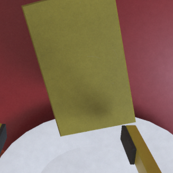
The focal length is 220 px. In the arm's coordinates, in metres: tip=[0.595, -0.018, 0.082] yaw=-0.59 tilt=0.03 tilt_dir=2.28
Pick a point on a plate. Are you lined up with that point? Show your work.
Plate: at (91, 165)
Spot straight below the gripper: (64, 117)
Gap right in the picture ≈ 0.028 m
Gap up in the picture ≈ -0.101 m
Picture right, in the arm's axes = (cos(yaw), sin(yaw)) = (cos(-0.59), sin(-0.59)) = (0.831, -0.556)
Picture up, in the arm's axes = (-sin(yaw), cos(yaw)) = (0.556, 0.831)
Move = gap right × picture right + gap up × picture up = 0.028 × (0.831, -0.556) + (-0.101) × (0.556, 0.831) = (-0.033, -0.099) m
New position = tip + move = (0.595, -0.018) + (-0.033, -0.099) = (0.562, -0.117) m
Length of the move = √((-0.033)² + (-0.099)²) = 0.104 m
Lined up (within 0.02 m)? 0.104 ≥ 0.02, so no
